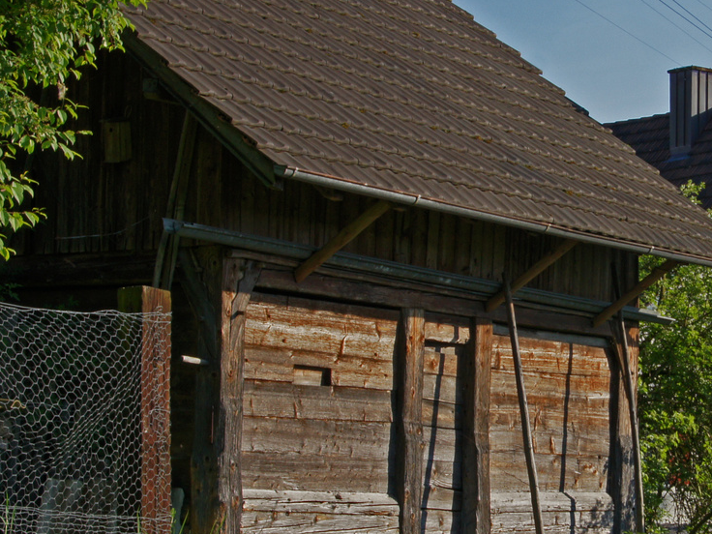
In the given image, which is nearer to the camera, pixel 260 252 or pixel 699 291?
pixel 260 252

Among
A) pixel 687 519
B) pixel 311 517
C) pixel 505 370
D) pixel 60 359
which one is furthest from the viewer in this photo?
pixel 687 519

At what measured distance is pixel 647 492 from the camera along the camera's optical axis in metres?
12.3

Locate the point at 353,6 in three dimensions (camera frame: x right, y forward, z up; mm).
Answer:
(-17, 12543, 2464)

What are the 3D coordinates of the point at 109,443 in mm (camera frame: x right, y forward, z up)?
(-1346, 7367, -971)

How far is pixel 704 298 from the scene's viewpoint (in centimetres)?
1367

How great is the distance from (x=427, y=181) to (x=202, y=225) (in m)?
1.58

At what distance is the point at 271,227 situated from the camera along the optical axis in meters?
8.92

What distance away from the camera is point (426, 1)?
14269 millimetres

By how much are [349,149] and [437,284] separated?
1.69 metres

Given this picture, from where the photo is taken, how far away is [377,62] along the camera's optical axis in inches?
444

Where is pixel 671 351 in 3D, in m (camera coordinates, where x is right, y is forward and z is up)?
(3.25, 13.35, -0.87)

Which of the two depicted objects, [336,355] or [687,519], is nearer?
[336,355]

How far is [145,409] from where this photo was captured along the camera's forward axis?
698 cm

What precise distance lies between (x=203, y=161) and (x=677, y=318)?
6389 mm

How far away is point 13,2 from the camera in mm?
6912

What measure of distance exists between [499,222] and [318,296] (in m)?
1.40

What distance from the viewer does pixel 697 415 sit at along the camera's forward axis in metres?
13.3

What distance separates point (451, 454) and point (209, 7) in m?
3.87

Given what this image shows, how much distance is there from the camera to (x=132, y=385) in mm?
7103

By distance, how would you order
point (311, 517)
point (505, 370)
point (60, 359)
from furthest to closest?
point (505, 370), point (311, 517), point (60, 359)

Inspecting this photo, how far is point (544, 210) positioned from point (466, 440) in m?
1.92

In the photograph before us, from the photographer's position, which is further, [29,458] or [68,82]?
[68,82]
